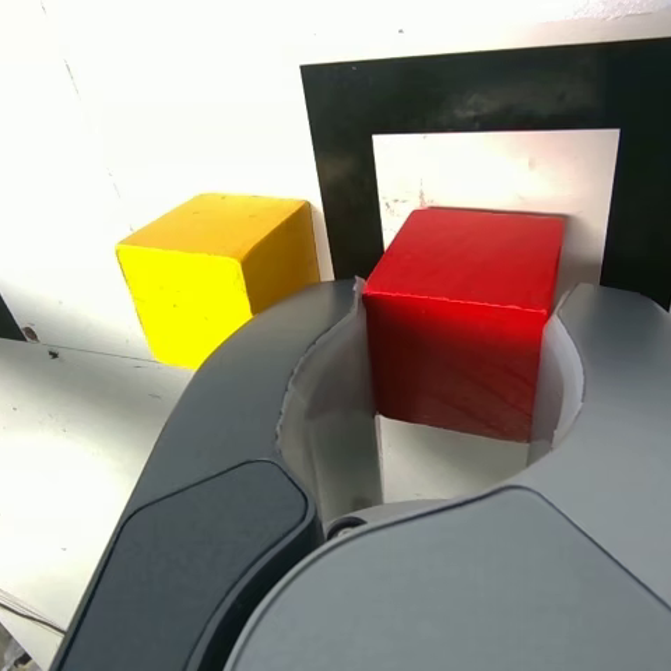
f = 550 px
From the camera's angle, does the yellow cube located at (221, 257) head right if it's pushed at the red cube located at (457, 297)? Yes.
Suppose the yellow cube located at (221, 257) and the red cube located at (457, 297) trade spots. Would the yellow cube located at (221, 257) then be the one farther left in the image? No.
